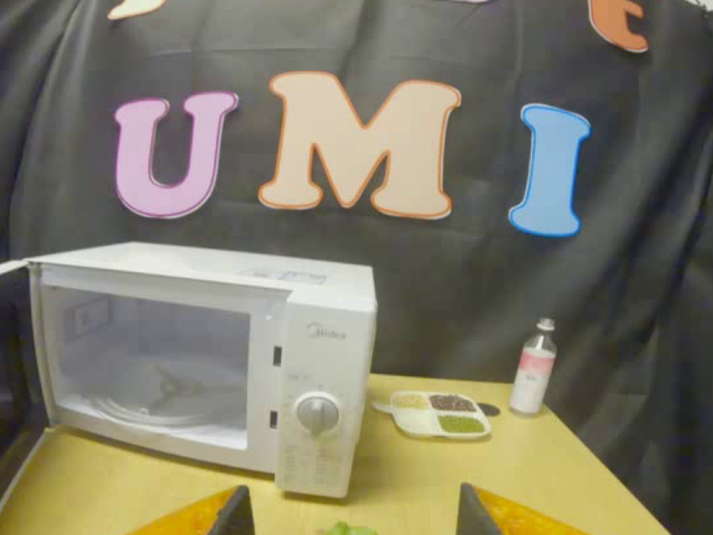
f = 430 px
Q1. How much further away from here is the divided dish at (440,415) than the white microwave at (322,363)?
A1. 260 mm.

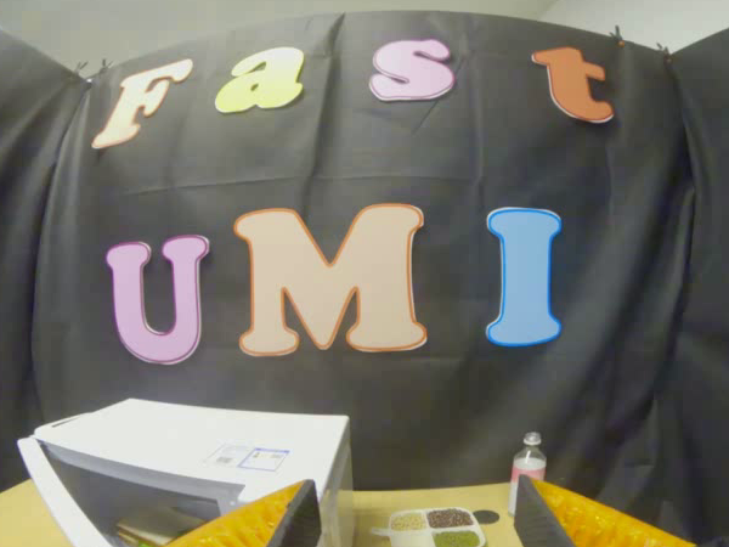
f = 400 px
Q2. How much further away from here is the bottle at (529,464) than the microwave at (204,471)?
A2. 195 mm.

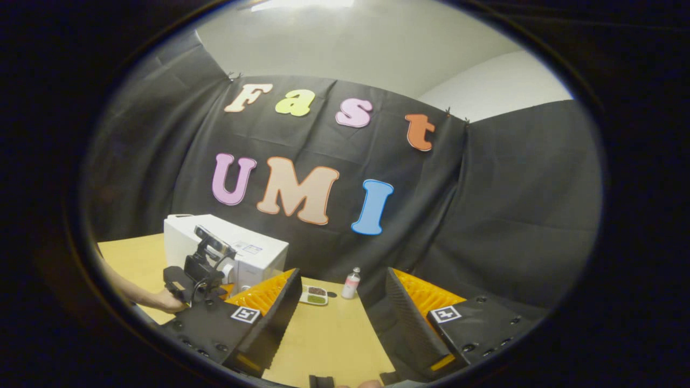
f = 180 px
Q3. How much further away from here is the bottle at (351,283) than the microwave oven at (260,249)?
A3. 171 mm.

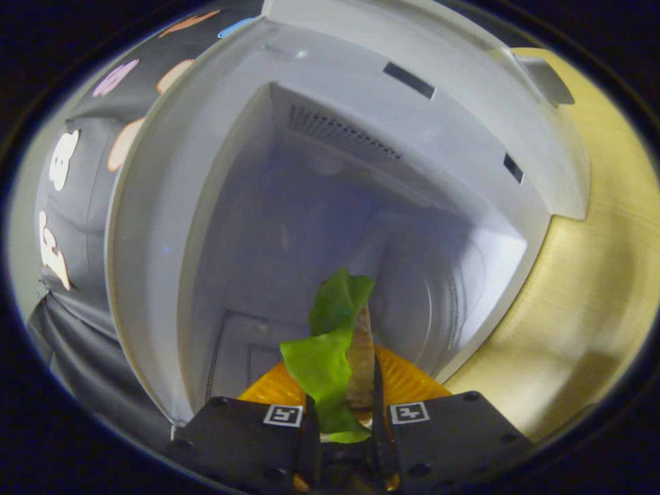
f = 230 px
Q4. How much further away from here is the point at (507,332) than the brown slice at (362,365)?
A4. 24 mm.

